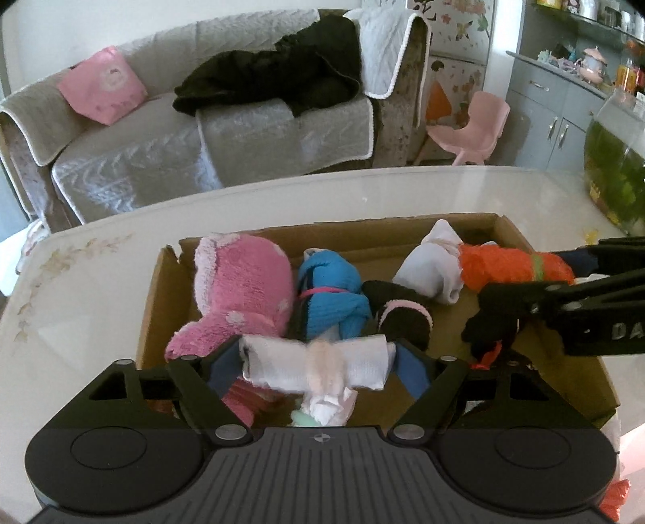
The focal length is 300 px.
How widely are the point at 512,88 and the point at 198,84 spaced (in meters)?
1.301

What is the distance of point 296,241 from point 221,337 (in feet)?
0.394

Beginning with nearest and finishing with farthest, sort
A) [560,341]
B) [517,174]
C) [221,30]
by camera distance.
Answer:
[560,341], [517,174], [221,30]

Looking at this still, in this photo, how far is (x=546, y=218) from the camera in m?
0.353

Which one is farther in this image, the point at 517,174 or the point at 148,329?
the point at 517,174

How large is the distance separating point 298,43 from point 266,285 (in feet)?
3.709

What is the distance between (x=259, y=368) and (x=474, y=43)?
1551 mm

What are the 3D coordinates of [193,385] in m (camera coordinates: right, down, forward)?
(-0.039, 0.033, 0.081)

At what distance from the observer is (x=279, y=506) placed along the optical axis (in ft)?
0.131

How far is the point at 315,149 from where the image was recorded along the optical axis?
3.150ft

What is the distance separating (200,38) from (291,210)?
127.7 centimetres

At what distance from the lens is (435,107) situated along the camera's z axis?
1167mm

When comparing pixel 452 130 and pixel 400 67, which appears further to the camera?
pixel 452 130

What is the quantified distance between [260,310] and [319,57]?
3.336 feet

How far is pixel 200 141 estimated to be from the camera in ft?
2.724

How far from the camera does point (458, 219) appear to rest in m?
0.264

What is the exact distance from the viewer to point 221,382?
109mm

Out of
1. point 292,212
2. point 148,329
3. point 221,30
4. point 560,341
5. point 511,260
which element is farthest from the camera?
point 221,30

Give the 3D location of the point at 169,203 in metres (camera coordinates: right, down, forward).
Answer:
(-0.204, -0.096, 0.357)

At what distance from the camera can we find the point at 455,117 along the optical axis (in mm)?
1222

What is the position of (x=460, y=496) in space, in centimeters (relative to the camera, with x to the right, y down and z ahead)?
(2.5, 3.9, 3.9)

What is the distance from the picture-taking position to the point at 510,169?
0.451m

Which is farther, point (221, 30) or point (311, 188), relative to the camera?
point (221, 30)
